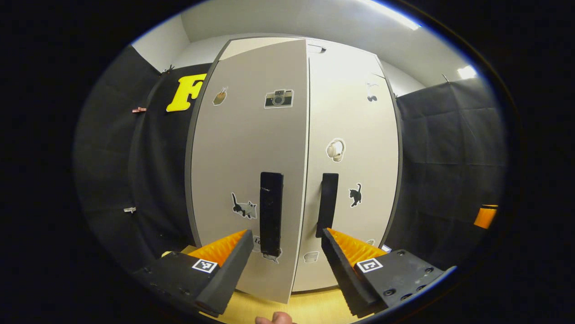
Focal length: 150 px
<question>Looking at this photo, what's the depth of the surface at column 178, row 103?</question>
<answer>65.2 cm.</answer>
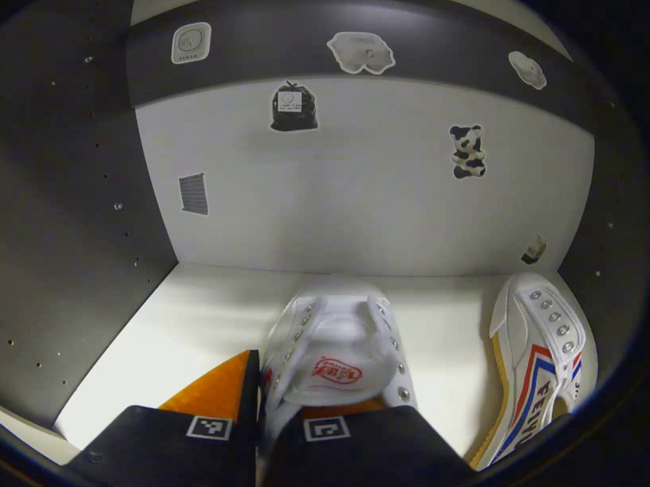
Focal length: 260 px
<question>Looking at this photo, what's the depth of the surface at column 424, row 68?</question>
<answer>13.0 cm.</answer>
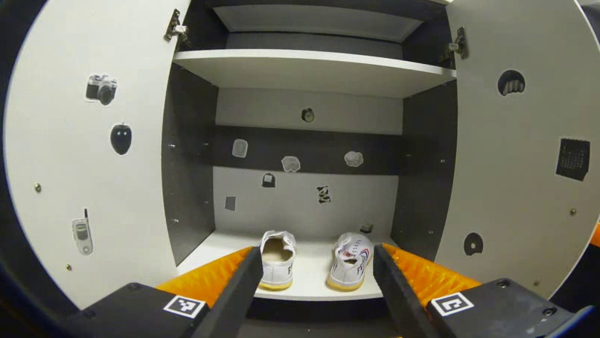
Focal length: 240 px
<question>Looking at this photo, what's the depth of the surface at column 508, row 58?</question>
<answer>17.7 cm.</answer>
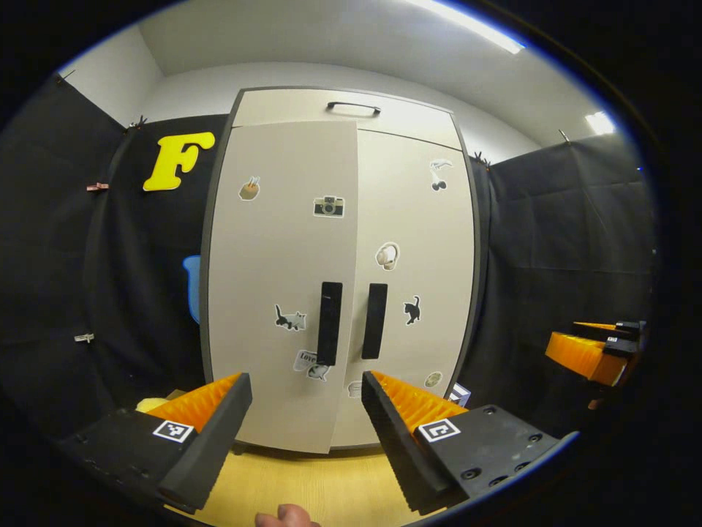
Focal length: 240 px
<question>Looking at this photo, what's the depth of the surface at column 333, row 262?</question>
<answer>33.4 cm.</answer>
